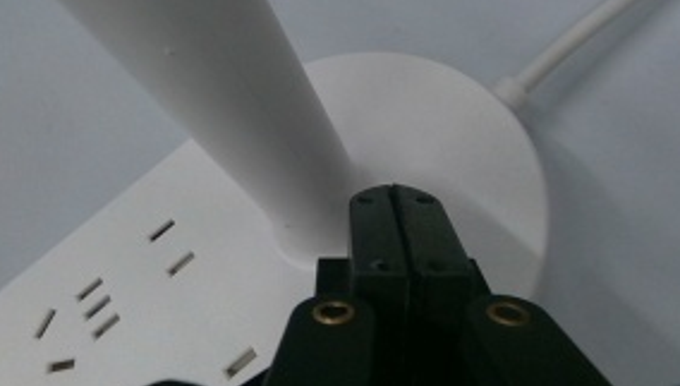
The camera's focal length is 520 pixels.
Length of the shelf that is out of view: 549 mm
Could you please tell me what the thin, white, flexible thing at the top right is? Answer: It appears to be a white cable.
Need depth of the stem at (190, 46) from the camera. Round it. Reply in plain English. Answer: The camera is 6 cm from the stem at (190, 46).
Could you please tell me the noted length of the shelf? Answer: The shelf's noted length is 549 mm.
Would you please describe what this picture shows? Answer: A dark gripper is in front of a white object with a rounded base, a thick slanted post, a cable and a flat section with several small slots, all on a pale surface.
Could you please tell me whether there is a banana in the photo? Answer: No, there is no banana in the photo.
